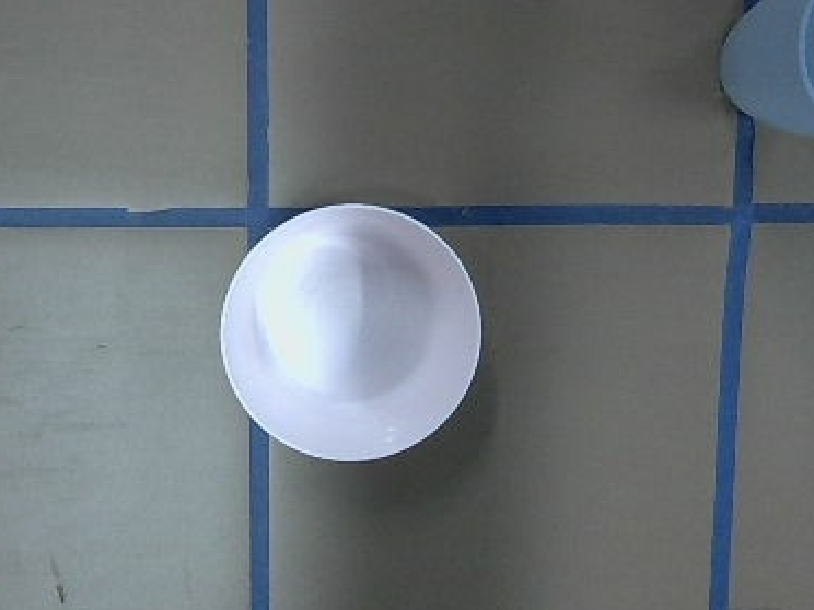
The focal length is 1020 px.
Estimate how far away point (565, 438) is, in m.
0.53
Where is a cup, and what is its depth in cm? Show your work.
Position in the image: (353, 318)
Edges: (222, 332), (480, 332)
Apparent size = 480 - 222 = 258 px
Real size ≈ 12.0 cm
Distance = focal length * real size / apparent size = 1020 * 12.0 / 258 = 47.4 cm
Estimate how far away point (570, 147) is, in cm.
50.1
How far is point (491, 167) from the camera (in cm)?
50.2
